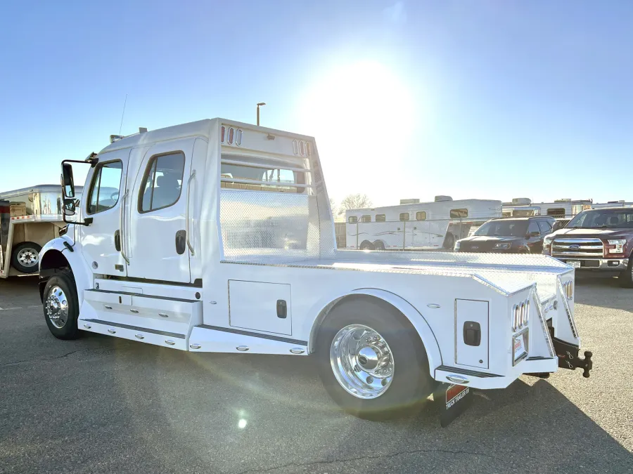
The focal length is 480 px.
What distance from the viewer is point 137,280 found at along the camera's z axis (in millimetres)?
5516

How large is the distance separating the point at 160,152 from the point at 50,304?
2882 millimetres

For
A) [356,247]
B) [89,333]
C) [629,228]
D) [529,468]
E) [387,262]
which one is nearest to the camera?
[529,468]

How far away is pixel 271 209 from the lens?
17.7 ft

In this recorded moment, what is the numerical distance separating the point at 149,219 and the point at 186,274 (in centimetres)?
81

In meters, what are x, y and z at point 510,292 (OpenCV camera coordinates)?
(1.19, 0.34, 2.95)

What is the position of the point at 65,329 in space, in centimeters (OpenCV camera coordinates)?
(-323, 120, 621)

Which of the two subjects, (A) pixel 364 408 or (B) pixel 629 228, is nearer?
(A) pixel 364 408

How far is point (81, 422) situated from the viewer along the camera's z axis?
3.73 meters

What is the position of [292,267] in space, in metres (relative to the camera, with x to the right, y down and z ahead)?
(-0.19, 0.25, 3.93)

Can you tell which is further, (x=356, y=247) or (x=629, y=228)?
(x=356, y=247)

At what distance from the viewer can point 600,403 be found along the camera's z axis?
13.0ft

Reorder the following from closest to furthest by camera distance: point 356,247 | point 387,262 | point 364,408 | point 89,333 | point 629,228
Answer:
point 364,408 < point 387,262 < point 89,333 < point 629,228 < point 356,247

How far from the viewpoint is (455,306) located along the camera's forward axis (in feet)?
10.1

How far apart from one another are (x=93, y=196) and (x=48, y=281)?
148cm

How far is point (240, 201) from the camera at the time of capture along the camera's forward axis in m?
5.00

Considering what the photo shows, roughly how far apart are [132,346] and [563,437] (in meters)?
4.90

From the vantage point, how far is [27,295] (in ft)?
36.0

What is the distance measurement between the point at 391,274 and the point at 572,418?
6.02ft

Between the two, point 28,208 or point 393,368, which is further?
point 28,208

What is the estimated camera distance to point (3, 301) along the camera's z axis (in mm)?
10148

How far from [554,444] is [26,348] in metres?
5.92

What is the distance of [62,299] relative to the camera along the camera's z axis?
624 cm
